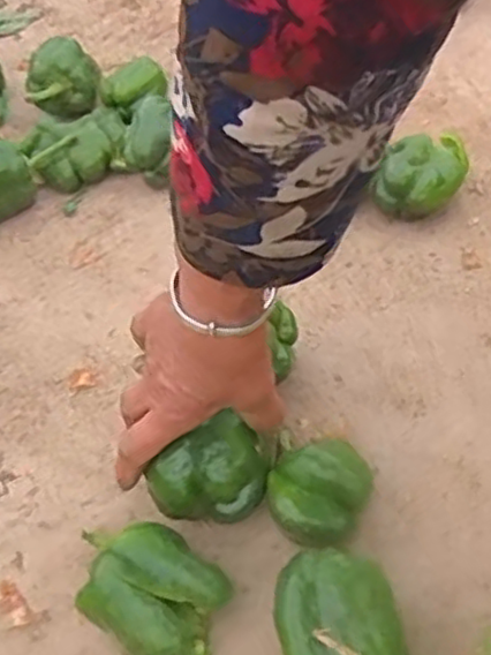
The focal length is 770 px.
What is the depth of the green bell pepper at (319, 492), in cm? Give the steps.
Opposite edges: (319, 438), (319, 547)
Real span ≈ 6.6 cm
Span in the image = 547 − 438 = 109 px
Depth = focal length × real span ÷ span in the image = 770 × 6.6 ÷ 109 = 46.6 cm
